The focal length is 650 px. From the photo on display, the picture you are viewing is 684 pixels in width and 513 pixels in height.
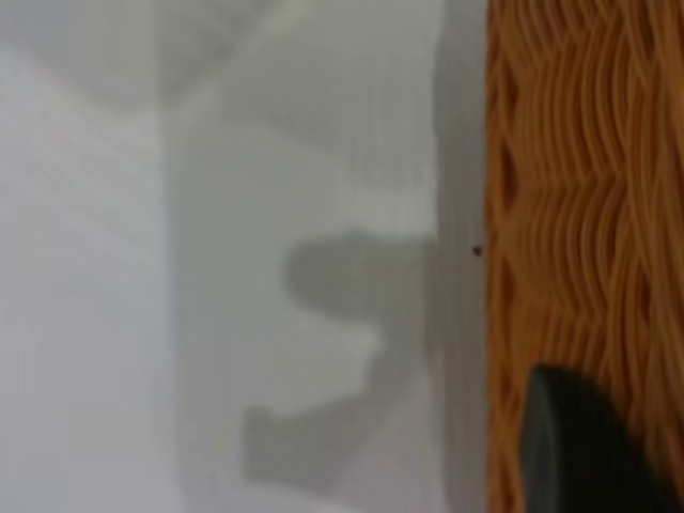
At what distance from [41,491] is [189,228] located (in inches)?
4.67

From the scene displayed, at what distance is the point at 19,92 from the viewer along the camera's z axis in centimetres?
26.6

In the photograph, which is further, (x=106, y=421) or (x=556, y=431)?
(x=106, y=421)

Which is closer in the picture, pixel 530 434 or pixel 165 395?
pixel 530 434

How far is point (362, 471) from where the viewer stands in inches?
10.02

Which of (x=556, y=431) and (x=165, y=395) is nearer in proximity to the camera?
(x=556, y=431)

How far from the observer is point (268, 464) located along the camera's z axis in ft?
0.841

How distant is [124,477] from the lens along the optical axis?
0.848ft

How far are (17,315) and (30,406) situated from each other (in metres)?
0.036

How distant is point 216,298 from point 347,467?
0.275ft

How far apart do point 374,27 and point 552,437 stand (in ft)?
0.657

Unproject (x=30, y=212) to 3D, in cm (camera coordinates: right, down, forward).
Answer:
(-12.7, -2.1, 26.4)

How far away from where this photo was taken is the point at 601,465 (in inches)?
3.64

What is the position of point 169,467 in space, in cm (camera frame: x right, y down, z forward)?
(-7.0, 8.0, 25.8)

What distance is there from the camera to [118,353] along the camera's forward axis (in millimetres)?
261

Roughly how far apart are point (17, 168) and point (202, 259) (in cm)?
8.3

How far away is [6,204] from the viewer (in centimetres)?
26.5

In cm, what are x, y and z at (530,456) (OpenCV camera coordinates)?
(3.3, 3.5, 11.9)

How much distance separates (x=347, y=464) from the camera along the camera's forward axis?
0.255 metres

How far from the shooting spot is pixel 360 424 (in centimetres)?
25.5

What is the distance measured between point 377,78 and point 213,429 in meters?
0.152
